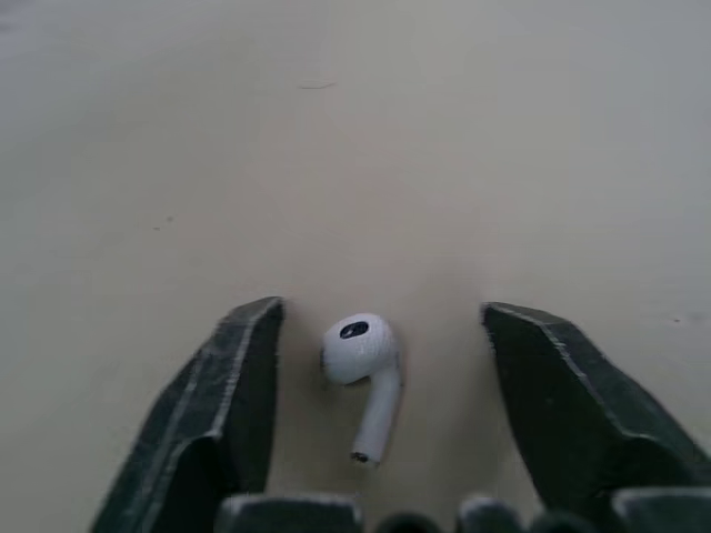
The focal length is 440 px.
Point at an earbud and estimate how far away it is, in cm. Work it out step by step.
Position in the image: (361, 355)
Endpoints: (348, 318), (388, 439)
Size in the image = √((388 - 348)² + (439 - 318)²) = 127 px
Actual size ≈ 2.7 cm
Distance from the camera = focal length · actual size / size in the image = 440 · 2.7 / 127 = 9.4 cm
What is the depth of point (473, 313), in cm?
9.9
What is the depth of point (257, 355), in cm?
8.0
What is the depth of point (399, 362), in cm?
9.8
